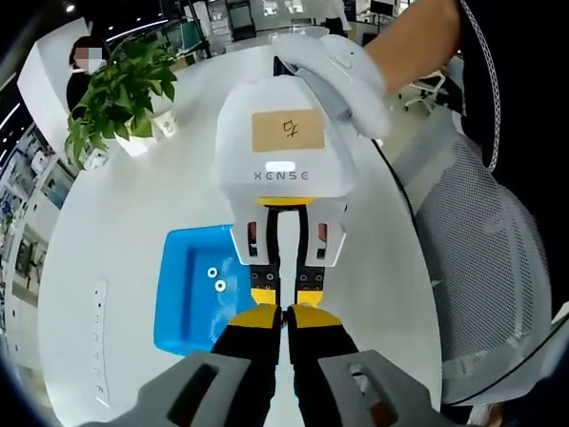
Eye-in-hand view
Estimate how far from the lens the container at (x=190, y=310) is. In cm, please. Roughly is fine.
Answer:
Estimated at 24 cm.
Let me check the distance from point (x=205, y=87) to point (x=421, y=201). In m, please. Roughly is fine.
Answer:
Approximately 0.88 m.
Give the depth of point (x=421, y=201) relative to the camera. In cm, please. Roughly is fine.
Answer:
It's 31 cm away.
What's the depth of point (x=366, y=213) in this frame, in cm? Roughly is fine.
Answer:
Roughly 29 cm from the viewpoint.
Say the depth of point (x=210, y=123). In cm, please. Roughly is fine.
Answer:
Looks like 50 cm.
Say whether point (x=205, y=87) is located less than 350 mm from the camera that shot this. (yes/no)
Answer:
No.
